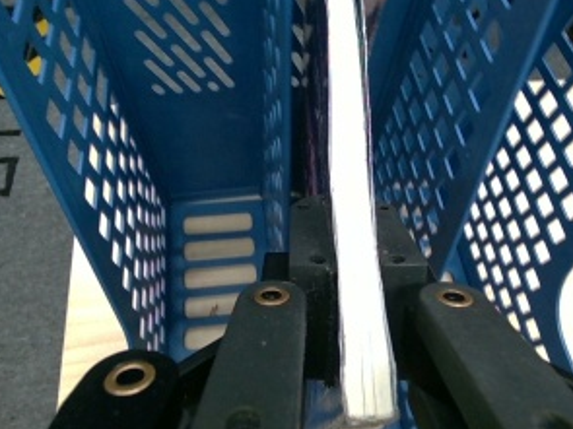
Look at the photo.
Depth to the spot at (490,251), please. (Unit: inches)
12.9 inches
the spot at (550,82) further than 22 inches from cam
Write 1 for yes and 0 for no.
0
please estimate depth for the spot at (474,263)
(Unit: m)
0.337 metres
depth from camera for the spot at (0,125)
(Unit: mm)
1157 millimetres
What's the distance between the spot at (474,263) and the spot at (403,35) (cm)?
19.6 centimetres
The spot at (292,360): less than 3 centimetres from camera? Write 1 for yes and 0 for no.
0
